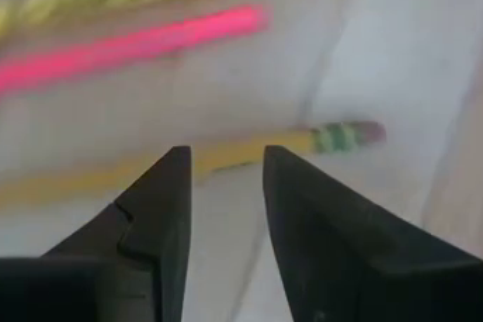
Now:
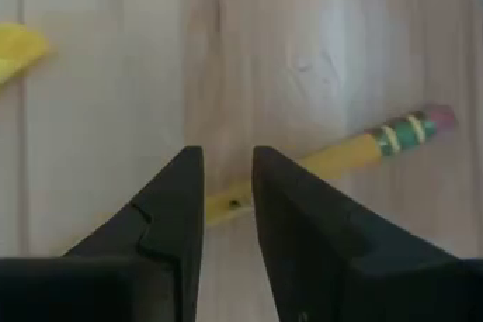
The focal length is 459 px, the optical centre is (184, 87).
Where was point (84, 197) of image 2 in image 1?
[373, 86]
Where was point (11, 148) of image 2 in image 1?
[325, 22]
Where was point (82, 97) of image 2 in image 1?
[396, 1]
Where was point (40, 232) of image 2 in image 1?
[327, 102]
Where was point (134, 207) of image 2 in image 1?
on the gripper
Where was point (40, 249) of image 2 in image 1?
[323, 116]
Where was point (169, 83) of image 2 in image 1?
[471, 16]
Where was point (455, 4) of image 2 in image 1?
out of view
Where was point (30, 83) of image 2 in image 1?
out of view
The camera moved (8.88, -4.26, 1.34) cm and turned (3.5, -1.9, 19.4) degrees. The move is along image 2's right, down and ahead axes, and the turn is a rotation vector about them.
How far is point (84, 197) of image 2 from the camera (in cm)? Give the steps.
Match in image 1: (373, 86)
Lens distortion: small
With the camera's turn undone = (373, 86) rotated by (-3.5, 1.9, -19.4) degrees = (384, 48)
Disparity in x = 384 - 84 = 300 px
Pixels from centre = 384 - 184 = 200 px
Depth = (focal length * move right - pixels from centre * move ahead) / disparity = (459 * 8.88 - 200 * 1.34) / 300 = (4075.92 - 268) / 300 = 3807.92 / 300 = 12.7 cm
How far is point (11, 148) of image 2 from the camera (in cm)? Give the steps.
Match in image 1: (325, 22)
Lens distortion: small
With the camera's turn undone = (325, 22) rotated by (-3.5, 1.9, -19.4) degrees = (315, 4)
Disparity in x = 315 - 11 = 304 px
Pixels from centre = 315 - 184 = 131 px
Depth = (focal length * move right - pixels from centre * move ahead) / disparity = (459 * 8.88 - 131 * 1.34) / 304 = (4075.92 - 175.54) / 304 = 3900.38 / 304 = 12.8 cm
